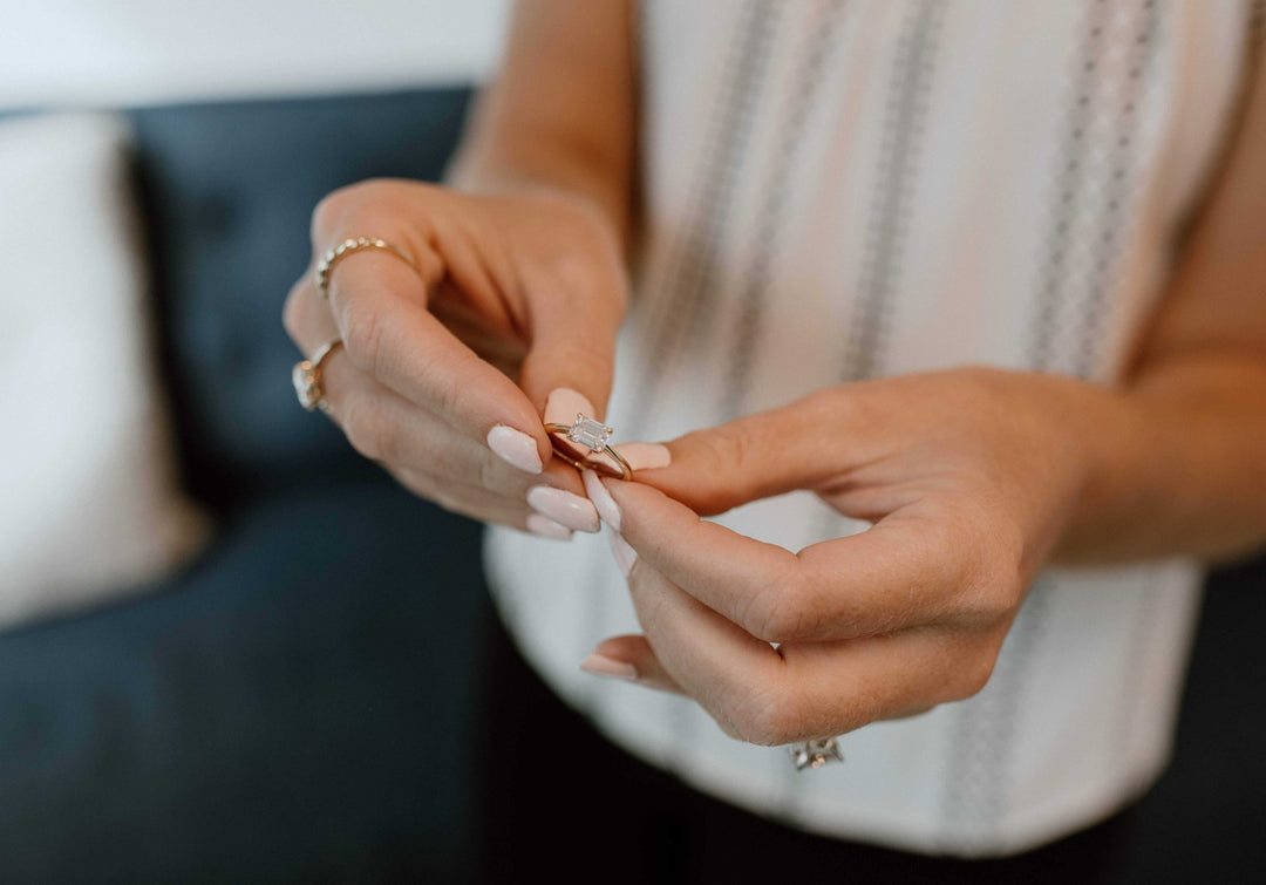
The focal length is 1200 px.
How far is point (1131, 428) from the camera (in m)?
0.297
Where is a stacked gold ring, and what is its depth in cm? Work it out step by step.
Pixel: (348, 251)
Opposite edges: (317, 270), (397, 247)
Size in pixels = √((397 − 317)² + (270 − 247)²) = 83 px
Actual size ≈ 1.9 cm
Distance from the camera = focal length × actual size ÷ size in pixels = 1200 × 1.9 ÷ 83 = 27.5 cm
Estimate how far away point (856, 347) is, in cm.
35.2
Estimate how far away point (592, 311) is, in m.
0.288
